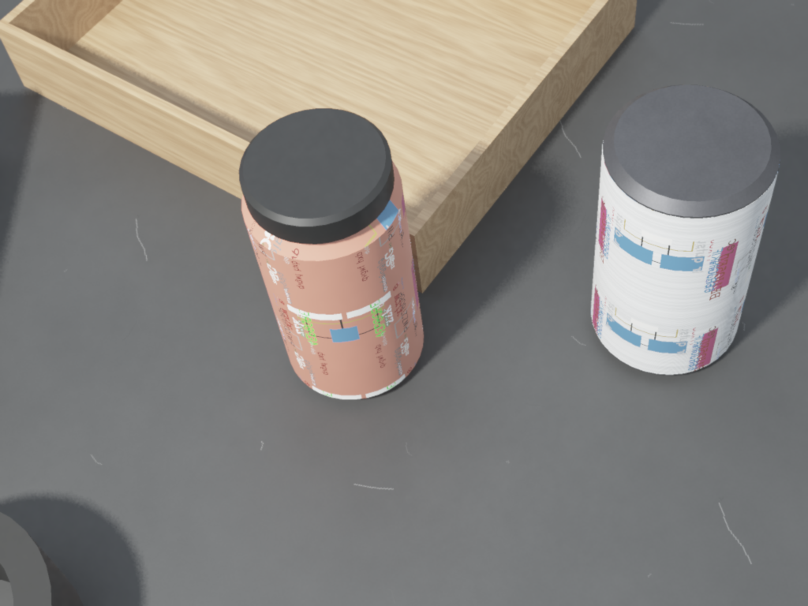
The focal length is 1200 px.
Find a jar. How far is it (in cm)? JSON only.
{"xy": [334, 250], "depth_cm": 44.9}
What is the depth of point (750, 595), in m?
0.478
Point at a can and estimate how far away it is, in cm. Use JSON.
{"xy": [679, 225], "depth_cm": 44.3}
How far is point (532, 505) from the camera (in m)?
0.507
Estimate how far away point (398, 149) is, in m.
0.620
